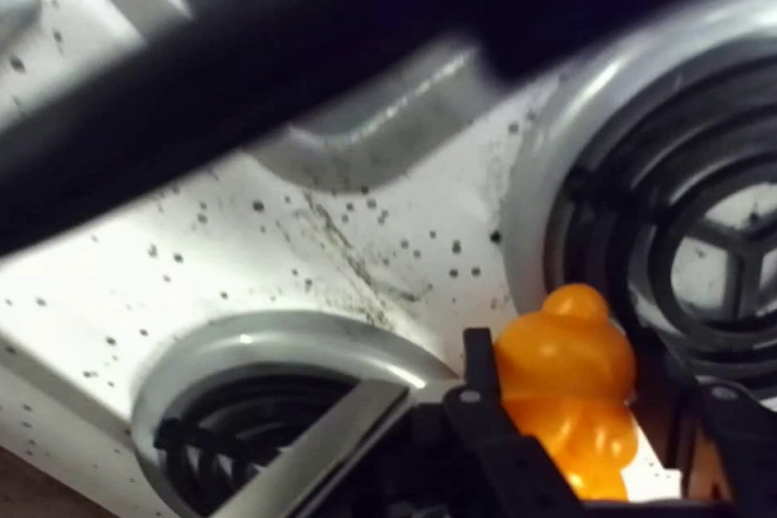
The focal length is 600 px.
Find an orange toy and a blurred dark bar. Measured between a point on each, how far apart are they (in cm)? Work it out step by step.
Orange toy: pixel (567, 386), depth ≈ 15.1 cm
Blurred dark bar: pixel (185, 99), depth ≈ 15.7 cm
Offset in the image plane ≈ 12.3 cm
Depth offset = 15.7 − 15.1 = 0.6 cm
Total distance = √(offset in the image plane² + depth offset²) = √(12.3² + 0.6²) = 12.3 cm
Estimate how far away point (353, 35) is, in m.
0.15
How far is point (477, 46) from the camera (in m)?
0.15
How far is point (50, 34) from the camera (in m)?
0.15
